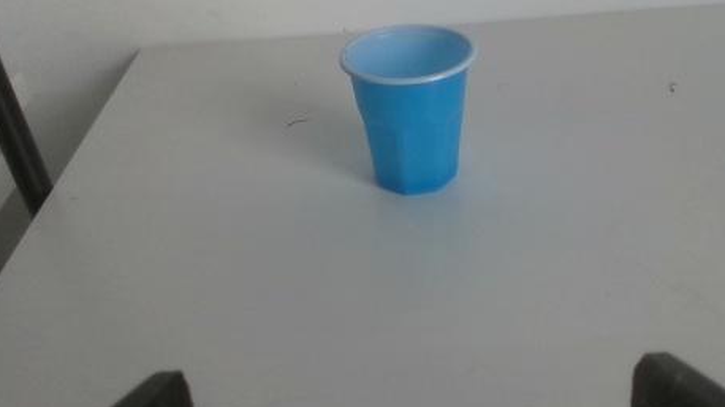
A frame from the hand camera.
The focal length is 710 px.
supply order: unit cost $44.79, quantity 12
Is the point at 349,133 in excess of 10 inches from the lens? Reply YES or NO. YES
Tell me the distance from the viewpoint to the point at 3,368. The depth is 12.9 inches.
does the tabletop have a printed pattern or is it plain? it's plain, with just a few small dark specks or bits on it.
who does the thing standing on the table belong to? i can't tell who owns it from a photo.
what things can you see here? there's a blue cup on a pale table, a couple of tiny dark bits on the tabletop, a dark pole at the left, a light wall behind, and two dark gripper tips at the bottom.
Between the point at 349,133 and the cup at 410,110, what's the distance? Best guess: 4.7 inches.
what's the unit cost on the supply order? the unit cost is $44.79.
